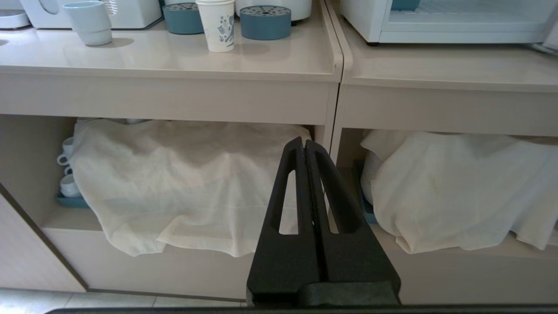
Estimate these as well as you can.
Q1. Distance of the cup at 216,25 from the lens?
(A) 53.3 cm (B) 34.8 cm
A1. (A) 53.3 cm

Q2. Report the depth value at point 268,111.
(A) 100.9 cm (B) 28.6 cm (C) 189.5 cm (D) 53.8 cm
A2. (D) 53.8 cm

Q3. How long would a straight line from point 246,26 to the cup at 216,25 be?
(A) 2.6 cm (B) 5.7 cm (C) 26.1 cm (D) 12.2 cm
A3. (D) 12.2 cm

